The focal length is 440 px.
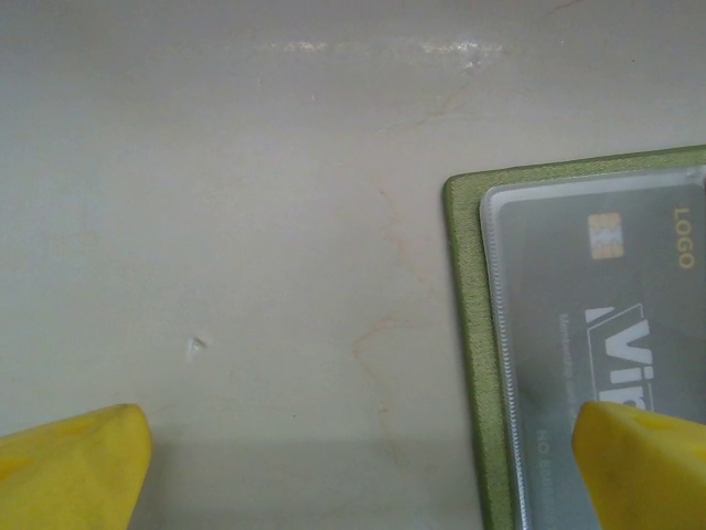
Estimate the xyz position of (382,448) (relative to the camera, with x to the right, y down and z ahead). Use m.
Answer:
(0.008, 0.049, 0.114)

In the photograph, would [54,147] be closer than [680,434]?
No

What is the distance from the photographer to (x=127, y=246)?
4.45 inches

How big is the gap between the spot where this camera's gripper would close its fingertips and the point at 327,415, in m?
0.023

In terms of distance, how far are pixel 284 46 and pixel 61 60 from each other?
59mm

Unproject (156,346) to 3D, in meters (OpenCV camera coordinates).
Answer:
(-0.052, 0.021, 0.113)

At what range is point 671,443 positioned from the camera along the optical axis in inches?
2.75

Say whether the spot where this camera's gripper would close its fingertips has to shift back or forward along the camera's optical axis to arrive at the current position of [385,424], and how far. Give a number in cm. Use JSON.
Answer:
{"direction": "forward", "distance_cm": 2.1}

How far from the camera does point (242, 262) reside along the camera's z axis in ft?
0.374

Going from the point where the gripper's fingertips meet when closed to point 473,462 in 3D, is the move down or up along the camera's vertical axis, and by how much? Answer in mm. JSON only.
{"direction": "down", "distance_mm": 18}

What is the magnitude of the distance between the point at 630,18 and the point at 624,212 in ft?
0.177

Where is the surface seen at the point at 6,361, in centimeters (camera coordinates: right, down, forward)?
(-9.0, 2.5, 11.2)

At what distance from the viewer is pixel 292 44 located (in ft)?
0.378

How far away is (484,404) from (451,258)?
4.0 cm

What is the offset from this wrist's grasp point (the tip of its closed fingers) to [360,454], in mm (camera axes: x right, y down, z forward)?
(0, 15, 20)

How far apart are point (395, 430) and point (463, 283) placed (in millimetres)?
43

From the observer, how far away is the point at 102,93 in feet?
0.373

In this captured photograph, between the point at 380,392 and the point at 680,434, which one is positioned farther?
the point at 380,392

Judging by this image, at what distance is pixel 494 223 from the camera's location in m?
0.116

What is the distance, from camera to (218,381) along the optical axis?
4.45 inches

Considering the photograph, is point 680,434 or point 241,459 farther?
point 241,459

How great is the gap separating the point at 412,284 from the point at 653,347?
68 mm

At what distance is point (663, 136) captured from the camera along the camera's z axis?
118 mm

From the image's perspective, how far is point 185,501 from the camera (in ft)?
0.368

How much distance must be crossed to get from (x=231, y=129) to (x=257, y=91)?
0.041ft
